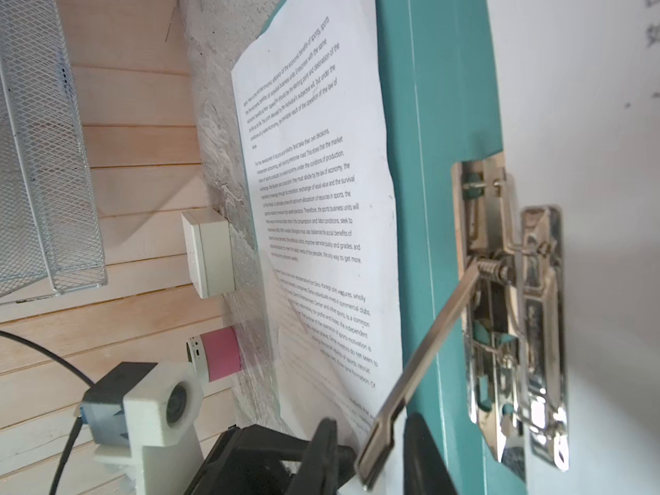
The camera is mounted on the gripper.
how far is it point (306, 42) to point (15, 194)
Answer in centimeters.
47.9 centimeters
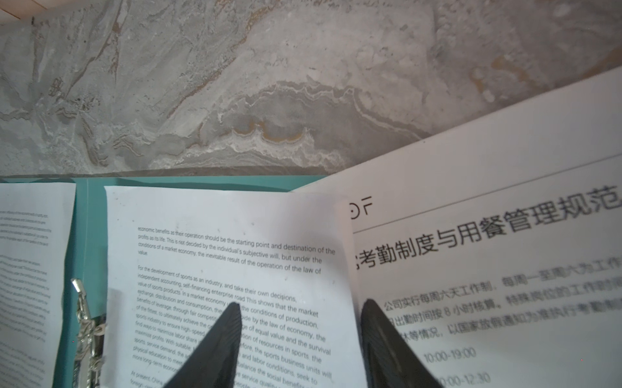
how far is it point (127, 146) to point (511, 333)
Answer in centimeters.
26.5 centimeters
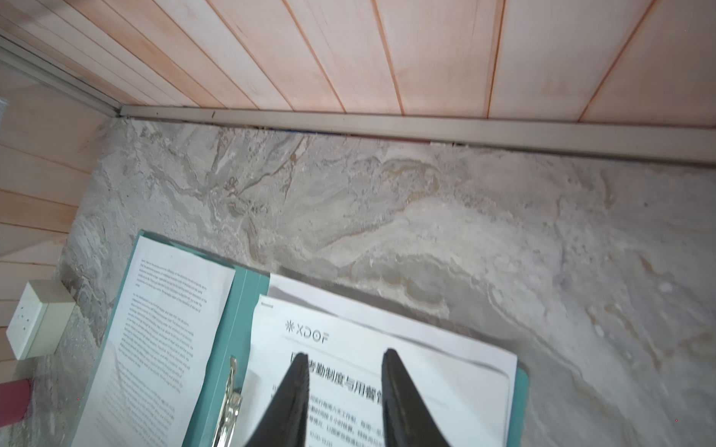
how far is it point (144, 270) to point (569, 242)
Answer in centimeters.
46.5 centimeters
